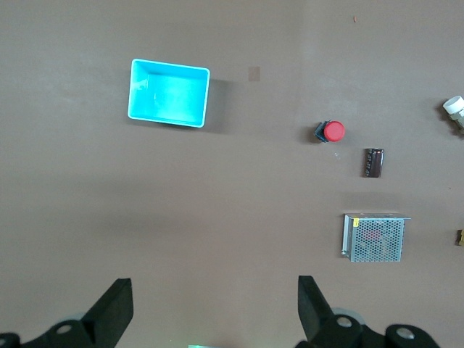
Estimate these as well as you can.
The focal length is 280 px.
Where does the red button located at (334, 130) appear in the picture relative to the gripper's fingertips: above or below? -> above
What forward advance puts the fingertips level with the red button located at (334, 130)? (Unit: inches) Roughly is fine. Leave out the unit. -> 15
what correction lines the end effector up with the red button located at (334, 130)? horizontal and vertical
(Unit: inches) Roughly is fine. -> right by 8; up by 5
